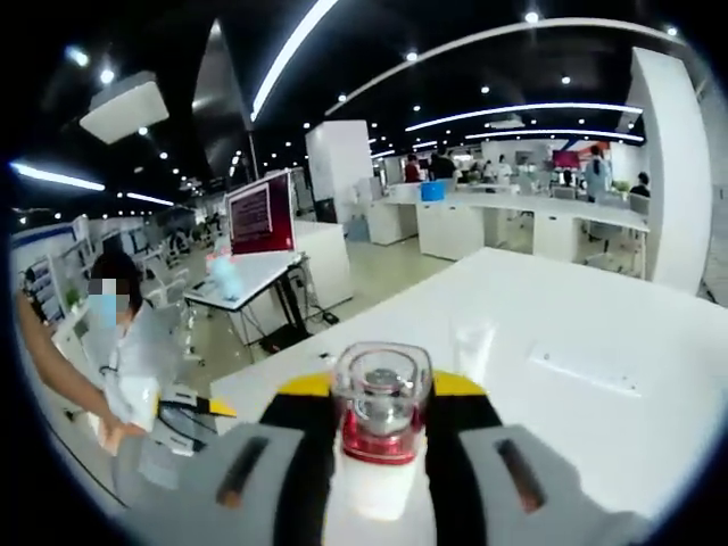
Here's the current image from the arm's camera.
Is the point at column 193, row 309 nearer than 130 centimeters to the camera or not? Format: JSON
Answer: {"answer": false}
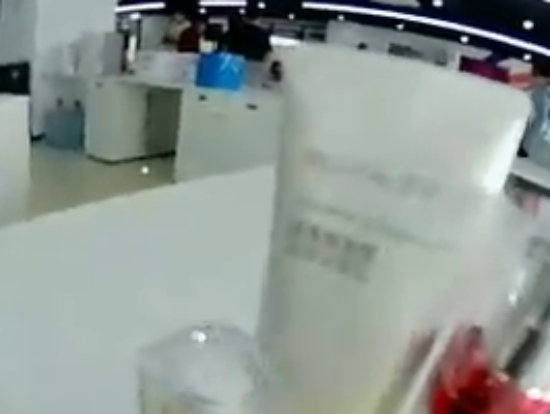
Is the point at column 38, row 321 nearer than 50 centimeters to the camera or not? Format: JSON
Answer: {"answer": true}
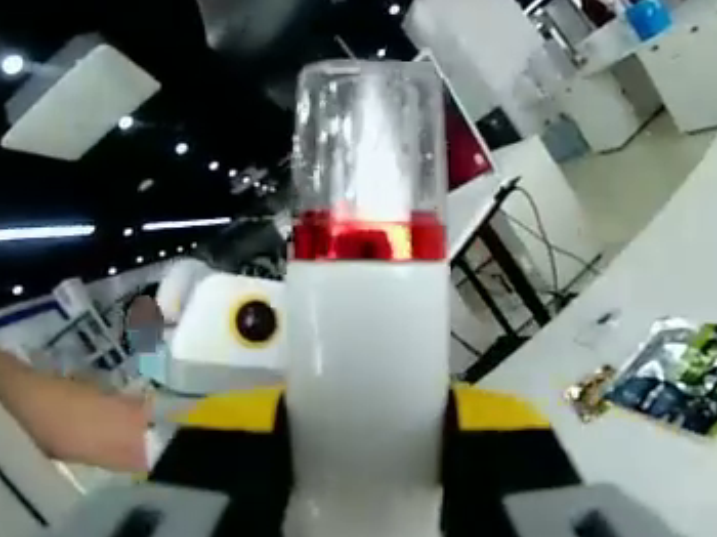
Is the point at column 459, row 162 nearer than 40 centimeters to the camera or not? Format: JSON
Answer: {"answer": false}
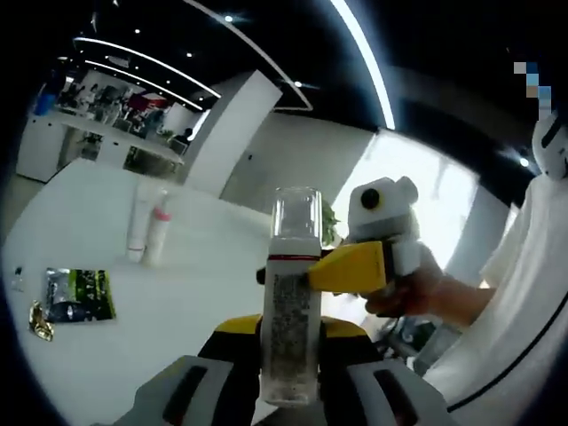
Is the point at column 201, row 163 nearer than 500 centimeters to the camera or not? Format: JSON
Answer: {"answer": true}
